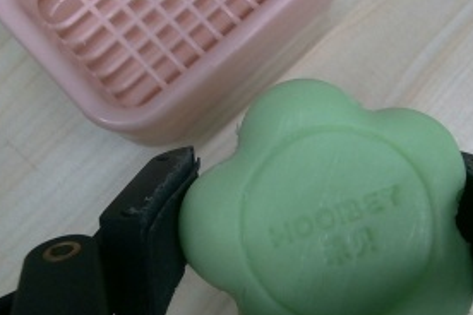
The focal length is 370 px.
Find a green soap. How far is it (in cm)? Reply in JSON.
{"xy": [319, 233], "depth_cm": 7.3}
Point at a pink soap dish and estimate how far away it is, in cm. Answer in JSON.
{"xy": [148, 21], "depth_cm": 15.7}
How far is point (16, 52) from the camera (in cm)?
16.2
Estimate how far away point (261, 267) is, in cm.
7.3
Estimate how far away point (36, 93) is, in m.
0.161
